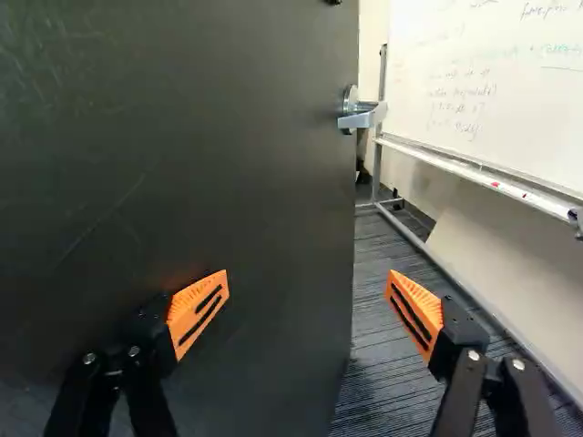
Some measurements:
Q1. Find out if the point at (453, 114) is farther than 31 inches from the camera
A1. Yes

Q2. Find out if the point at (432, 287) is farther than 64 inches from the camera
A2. No

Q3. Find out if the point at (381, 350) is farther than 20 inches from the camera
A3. Yes

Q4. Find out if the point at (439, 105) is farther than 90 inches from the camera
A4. No

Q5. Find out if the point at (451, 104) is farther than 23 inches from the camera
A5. Yes

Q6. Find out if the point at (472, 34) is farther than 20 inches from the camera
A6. Yes

